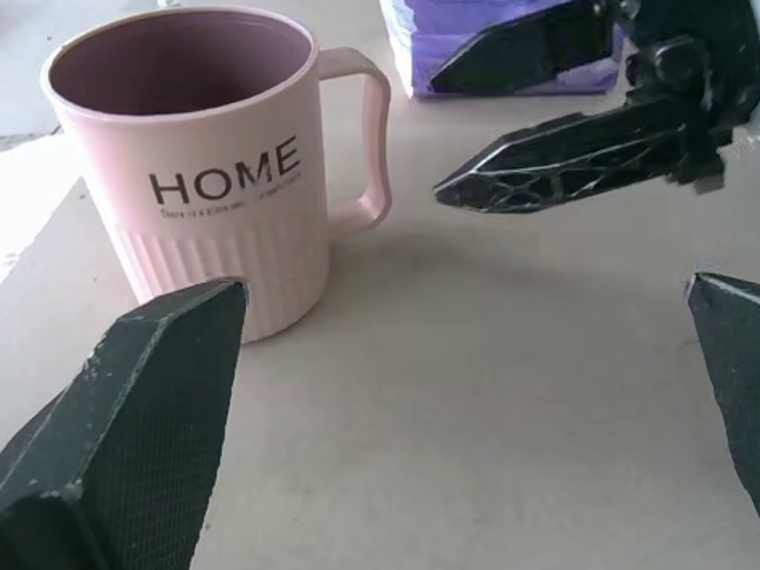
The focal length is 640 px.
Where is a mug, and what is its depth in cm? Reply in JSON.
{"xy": [204, 162], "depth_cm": 17.2}
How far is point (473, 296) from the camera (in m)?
0.244
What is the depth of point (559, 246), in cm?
26.5
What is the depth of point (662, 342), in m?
0.229
